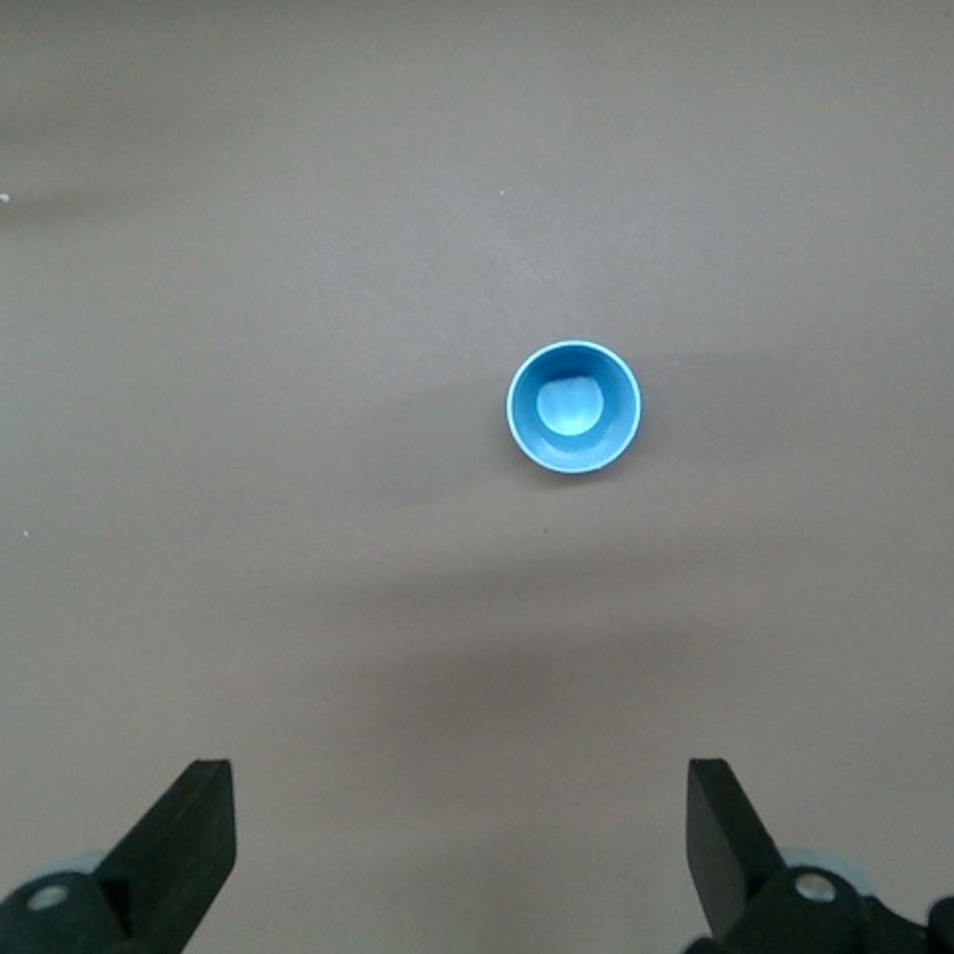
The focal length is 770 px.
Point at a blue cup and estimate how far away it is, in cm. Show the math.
Pixel: (573, 406)
Edges: (507, 406), (640, 406)
Apparent size = 640 - 507 = 133 px
True size ≈ 9.3 cm
Depth = focal length * true size / apparent size = 770 * 9.3 / 133 = 53.8 cm
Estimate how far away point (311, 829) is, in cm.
61.6
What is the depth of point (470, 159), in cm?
54.3
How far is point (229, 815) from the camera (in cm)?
15.2
